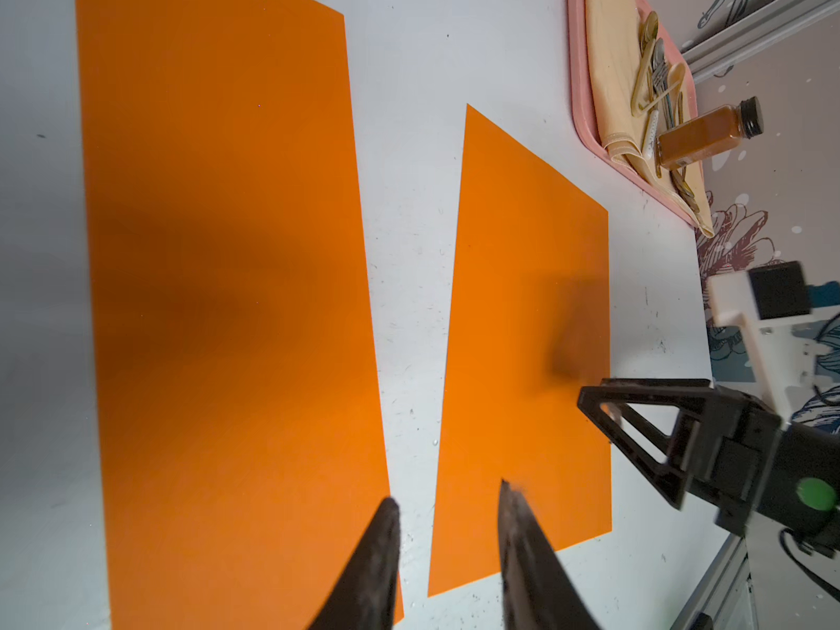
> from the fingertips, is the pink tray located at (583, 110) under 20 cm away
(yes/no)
no
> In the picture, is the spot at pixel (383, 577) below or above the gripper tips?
below
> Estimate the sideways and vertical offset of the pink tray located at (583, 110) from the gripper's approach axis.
right by 13.4 cm; up by 9.3 cm
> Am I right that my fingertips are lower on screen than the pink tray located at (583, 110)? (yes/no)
yes
